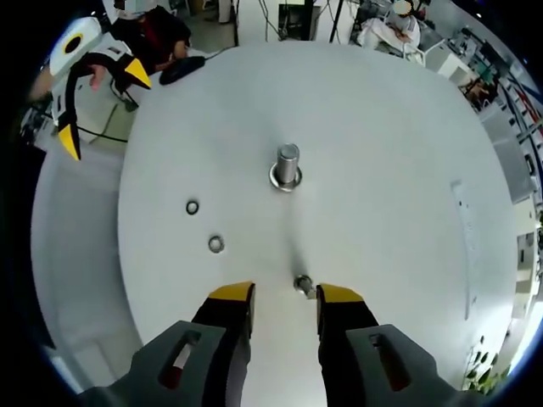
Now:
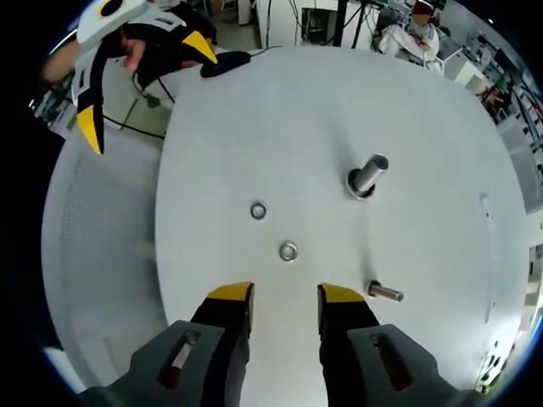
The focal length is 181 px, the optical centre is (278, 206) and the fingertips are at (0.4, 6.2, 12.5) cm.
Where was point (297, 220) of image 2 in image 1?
[224, 215]
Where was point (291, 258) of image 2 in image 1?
[219, 250]
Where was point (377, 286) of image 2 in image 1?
[305, 281]
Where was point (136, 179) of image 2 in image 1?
[103, 186]
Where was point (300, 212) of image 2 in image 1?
[228, 206]
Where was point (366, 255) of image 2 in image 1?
[295, 248]
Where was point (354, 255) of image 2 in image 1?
[278, 248]
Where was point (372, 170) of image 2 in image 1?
[284, 161]
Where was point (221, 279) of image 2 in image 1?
[171, 276]
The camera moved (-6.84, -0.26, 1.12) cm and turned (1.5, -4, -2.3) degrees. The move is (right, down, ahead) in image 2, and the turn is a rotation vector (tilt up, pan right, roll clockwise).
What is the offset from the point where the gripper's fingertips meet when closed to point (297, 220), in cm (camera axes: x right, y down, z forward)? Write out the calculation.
Same point in image 1: (224, 215)
Lens distortion: small
Corrected for the turn = (224, 215) rotated by (-1.5, 4, 2.3) degrees = (237, 218)
Parallax in x = 237 - 297 = -60 px
Pixels from centre = 237 - 278 = -41 px
Depth = (focal length · move right - pixels from centre · move ahead) / parallax = (181 · (-6.84) - (-41) · 1.12) / (-60) = (-1238.04 - (-45.92)) / (-60) = -1192.12 / (-60) = 19.9 cm
Right of the camera = (x - centre x) · depth / focal length = (297 - 278) · 19.9 / 181 = 2.1 cm
Down from the camera = (y - centre y) · depth / focal length = (220 - 206) · 19.9 / 181 = 1.5 cm
Offset = (right, down, depth) - fingertips = (2.1, 1.5, 19.9) - (0.4, 6.2, 12.5) = (1.7, -4.7, 7.4) cm
Between the fingers? no
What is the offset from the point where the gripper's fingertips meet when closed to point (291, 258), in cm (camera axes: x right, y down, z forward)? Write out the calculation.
Same point in image 1: (219, 250)
Lens distortion: too large to triangulate
Estimated depth ≈ 18.2 cm
Right of the camera ≈ 1.4 cm
Down from the camera ≈ 5.4 cm
Offset = (right, down, depth) - fingertips = (1.4, 5.4, 18.2) - (0.4, 6.2, 12.5) = (1.0, -0.8, 5.7) cm
Between the fingers? no
